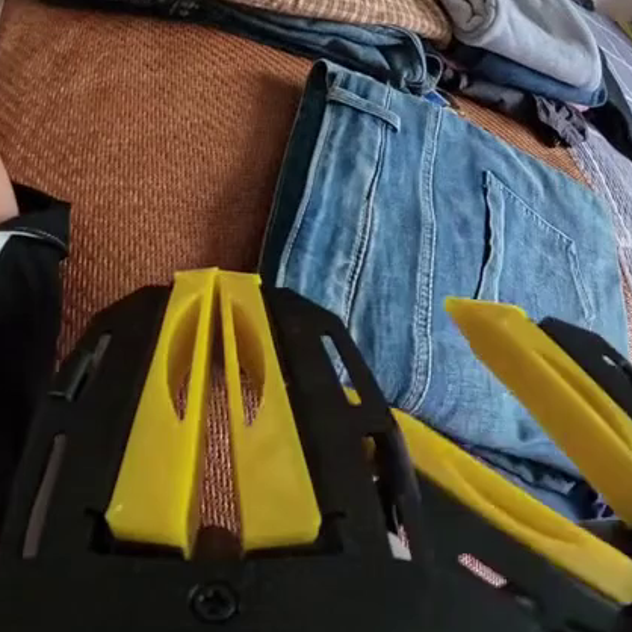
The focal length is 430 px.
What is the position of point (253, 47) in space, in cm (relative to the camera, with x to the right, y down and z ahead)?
(-5.8, -29.3, 40.6)

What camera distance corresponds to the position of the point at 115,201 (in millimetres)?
301

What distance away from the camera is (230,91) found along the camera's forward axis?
376 millimetres

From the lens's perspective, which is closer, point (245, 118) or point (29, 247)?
point (29, 247)

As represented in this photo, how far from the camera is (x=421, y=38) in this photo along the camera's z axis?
471 mm

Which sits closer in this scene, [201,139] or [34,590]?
[34,590]

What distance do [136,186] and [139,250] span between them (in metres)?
0.058

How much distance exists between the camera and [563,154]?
61.1 centimetres

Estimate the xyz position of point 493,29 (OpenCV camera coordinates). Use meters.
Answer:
(0.244, -0.348, 0.448)

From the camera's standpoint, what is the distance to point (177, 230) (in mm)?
315

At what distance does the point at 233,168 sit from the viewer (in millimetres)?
352

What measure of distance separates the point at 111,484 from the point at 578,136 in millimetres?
795

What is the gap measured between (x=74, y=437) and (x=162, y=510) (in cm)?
2.2

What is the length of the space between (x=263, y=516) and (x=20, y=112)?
1.298 ft

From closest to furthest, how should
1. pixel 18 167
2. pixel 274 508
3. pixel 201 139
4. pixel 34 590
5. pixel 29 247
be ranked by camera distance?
pixel 34 590 → pixel 274 508 → pixel 29 247 → pixel 18 167 → pixel 201 139

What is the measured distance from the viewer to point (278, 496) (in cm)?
6.9

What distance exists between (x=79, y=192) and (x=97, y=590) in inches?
12.69

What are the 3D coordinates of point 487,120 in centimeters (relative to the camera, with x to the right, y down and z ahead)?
(25.9, -27.2, 56.1)

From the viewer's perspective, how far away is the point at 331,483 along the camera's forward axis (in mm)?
72

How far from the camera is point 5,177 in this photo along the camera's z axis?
248 mm

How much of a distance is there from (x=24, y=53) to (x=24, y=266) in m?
0.272

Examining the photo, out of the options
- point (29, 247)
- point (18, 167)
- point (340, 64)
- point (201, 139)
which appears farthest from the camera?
point (340, 64)
